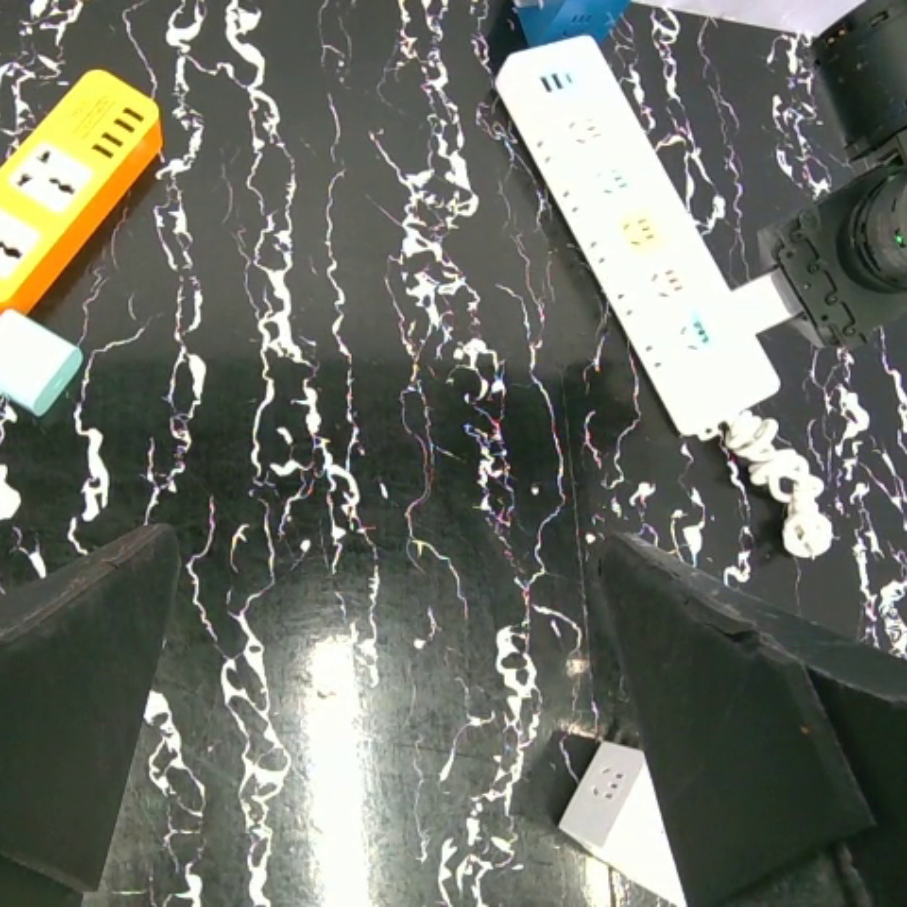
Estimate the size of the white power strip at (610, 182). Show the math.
Actual size ≈ 30.2 cm
Edge pixels: (539, 48), (736, 416)
Size in pixels = √((736 − 539)² + (416 − 48)²) = 417 px
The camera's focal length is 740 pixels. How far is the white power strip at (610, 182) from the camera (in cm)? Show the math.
Distance = focal length × actual size ÷ size in pixels = 740 × 30.2 ÷ 417 = 53.6 cm
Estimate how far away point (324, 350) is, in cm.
46.9
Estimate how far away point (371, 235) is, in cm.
49.6
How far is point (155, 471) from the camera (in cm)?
42.5
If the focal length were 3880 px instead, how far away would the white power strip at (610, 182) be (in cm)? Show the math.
Distance = focal length × actual size ÷ size in pixels = 3880 × 30.2 ÷ 417 = 281.0 cm
